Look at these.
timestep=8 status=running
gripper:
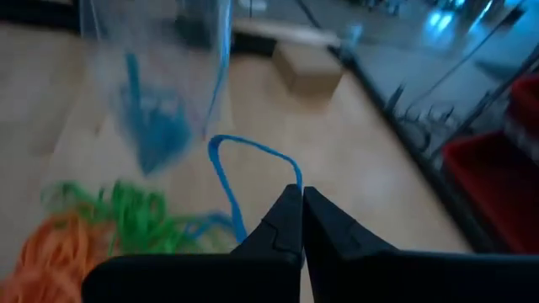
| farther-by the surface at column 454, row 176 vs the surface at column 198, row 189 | 842 mm |
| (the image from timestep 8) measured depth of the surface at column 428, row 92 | 2584 mm |
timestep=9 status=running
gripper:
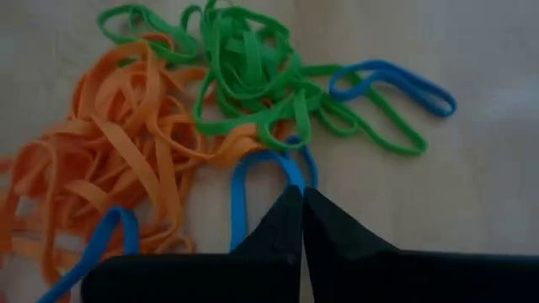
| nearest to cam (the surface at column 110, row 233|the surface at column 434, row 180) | the surface at column 110, row 233 |
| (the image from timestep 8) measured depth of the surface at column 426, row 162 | 456 mm |
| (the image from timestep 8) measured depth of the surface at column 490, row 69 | 3486 mm |
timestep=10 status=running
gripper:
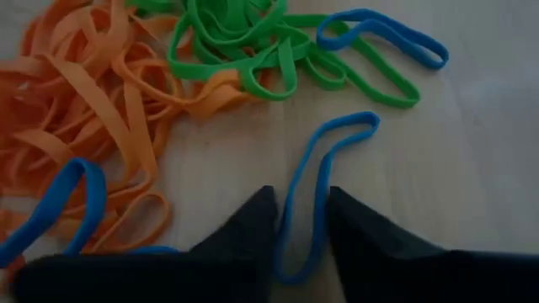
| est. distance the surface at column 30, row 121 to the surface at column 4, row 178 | 21 mm |
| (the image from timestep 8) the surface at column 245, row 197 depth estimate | 336 mm |
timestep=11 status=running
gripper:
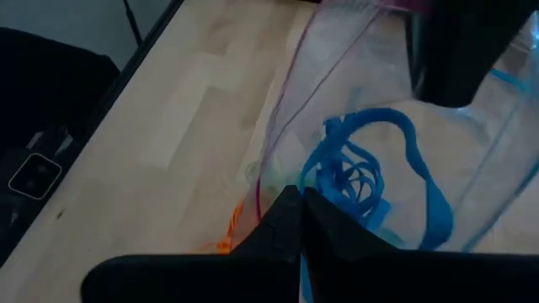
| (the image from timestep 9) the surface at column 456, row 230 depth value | 121 mm |
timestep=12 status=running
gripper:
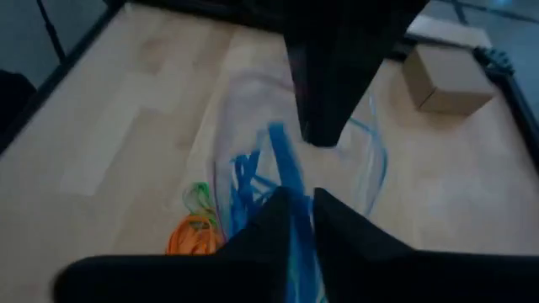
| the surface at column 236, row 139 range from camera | 372 mm |
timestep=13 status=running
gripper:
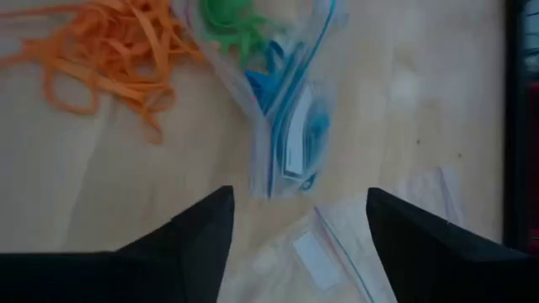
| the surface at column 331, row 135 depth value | 272 mm |
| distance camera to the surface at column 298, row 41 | 272 mm |
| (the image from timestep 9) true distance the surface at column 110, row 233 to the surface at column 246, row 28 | 119 mm |
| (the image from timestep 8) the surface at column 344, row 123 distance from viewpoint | 498 mm |
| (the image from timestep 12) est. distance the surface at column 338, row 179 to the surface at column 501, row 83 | 427 mm |
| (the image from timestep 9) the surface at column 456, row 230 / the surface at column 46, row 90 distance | 224 mm |
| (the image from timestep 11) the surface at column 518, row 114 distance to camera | 370 mm |
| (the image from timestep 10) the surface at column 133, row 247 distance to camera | 96 mm |
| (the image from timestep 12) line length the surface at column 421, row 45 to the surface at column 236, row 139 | 366 mm |
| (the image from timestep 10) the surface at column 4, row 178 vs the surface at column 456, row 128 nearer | the surface at column 4, row 178 |
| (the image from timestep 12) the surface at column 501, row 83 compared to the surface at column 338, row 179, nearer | the surface at column 338, row 179 |
